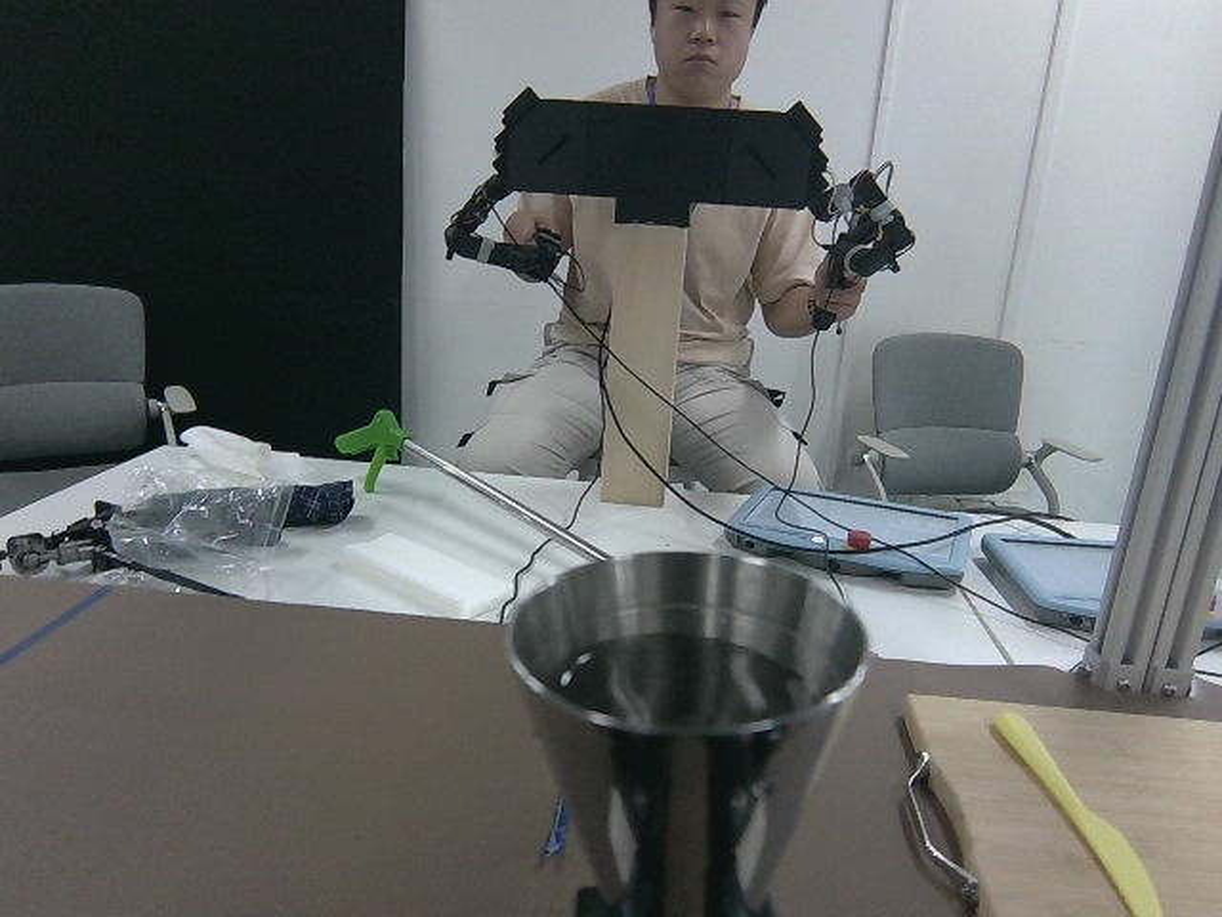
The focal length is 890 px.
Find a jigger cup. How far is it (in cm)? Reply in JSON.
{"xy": [690, 734], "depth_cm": 18.3}
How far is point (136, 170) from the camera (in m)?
2.325
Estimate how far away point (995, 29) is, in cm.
225.6
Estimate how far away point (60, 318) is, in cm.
222.2
